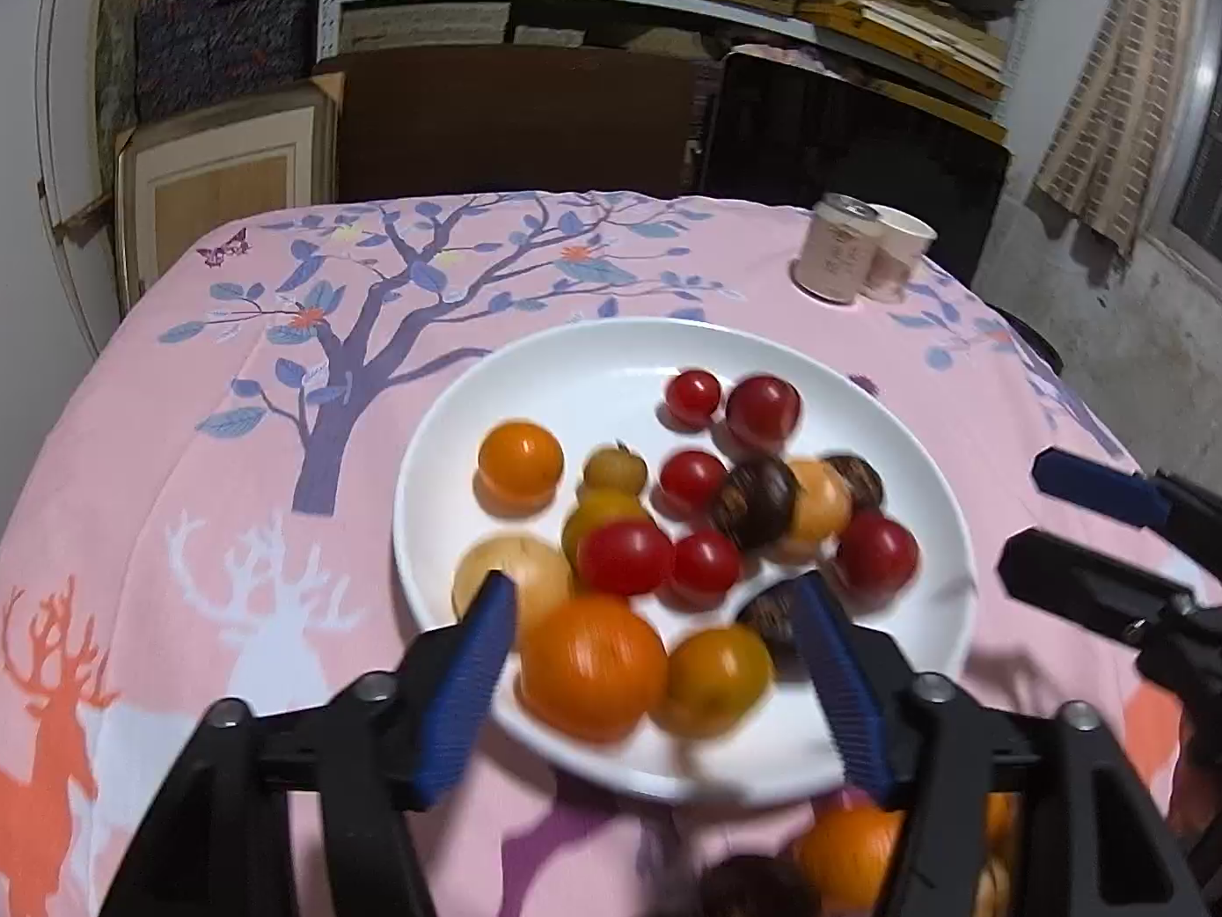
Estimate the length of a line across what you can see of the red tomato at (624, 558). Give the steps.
Real size ≈ 3.3 cm
Edge pixels: (576, 558), (673, 558)
Apparent size = 673 − 576 = 97 px
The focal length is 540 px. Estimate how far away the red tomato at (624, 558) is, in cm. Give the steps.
Distance from the camera = focal length × real size / apparent size = 540 × 3.3 / 97 = 18.4 cm
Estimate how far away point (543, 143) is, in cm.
108.6
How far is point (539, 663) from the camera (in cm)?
14.5
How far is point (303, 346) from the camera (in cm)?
29.8
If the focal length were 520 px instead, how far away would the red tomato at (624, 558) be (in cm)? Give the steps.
Distance from the camera = focal length × real size / apparent size = 520 × 3.3 / 97 = 17.7 cm
